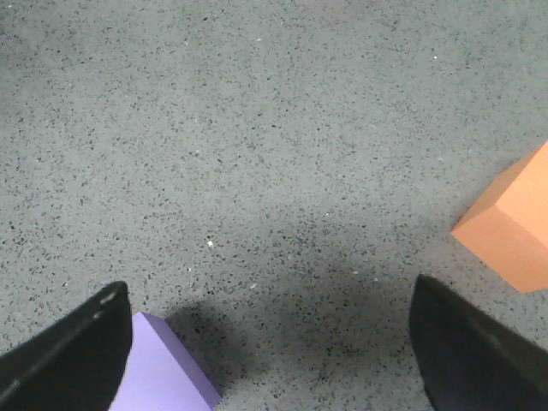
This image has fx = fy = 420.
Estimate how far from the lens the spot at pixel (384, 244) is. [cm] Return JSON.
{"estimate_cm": 29.2}
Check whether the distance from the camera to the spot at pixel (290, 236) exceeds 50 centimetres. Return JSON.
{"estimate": false}
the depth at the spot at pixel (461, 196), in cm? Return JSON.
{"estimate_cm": 30.7}
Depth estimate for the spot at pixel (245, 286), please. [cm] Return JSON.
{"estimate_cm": 27.7}
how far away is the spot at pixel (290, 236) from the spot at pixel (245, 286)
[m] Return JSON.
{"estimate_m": 0.046}
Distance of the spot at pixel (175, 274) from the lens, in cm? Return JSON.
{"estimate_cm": 27.8}
